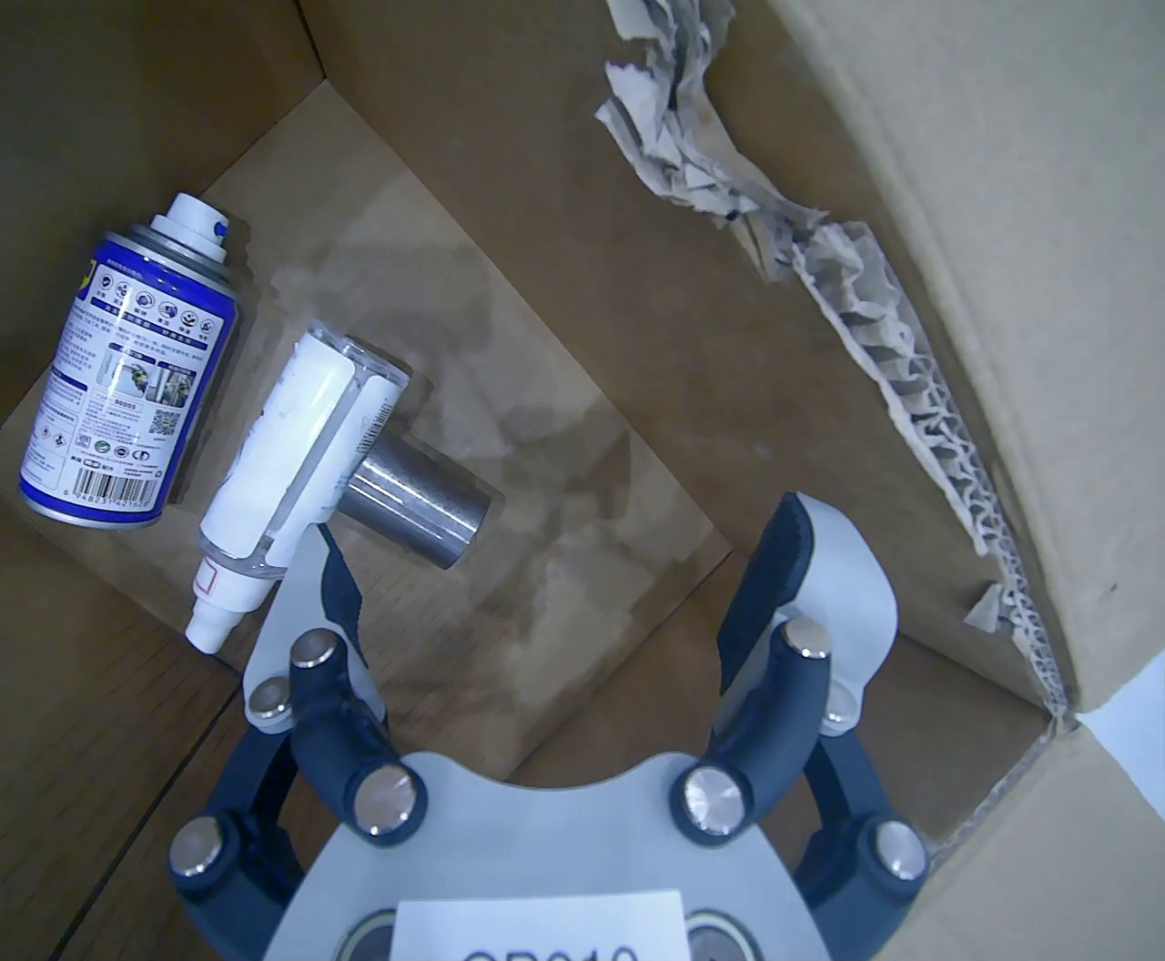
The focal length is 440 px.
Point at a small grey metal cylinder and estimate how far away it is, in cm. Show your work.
Location: (402, 495)
Opposite edges: (360, 466), (470, 540)
Span in pixels = √((470 − 360)² + (540 − 466)²) = 133 px
Physical span ≈ 5.1 cm
Depth = focal length × physical span ÷ span in pixels = 440 × 5.1 ÷ 133 = 16.9 cm
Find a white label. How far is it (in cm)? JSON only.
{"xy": [601, 925], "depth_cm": 4.9}
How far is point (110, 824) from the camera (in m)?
0.122
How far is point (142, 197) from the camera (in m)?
0.130
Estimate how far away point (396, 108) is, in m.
0.140
